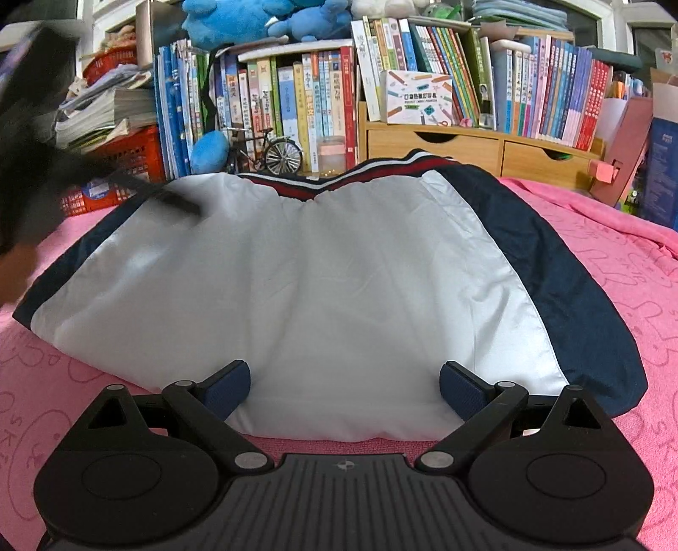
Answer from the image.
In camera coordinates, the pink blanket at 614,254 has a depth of 26.3 cm.
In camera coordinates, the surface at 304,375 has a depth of 13.5 cm.
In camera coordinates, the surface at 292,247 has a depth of 21.0 cm.
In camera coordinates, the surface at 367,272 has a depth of 18.4 cm.
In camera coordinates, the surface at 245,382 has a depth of 12.0 cm.
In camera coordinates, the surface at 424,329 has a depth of 15.5 cm.
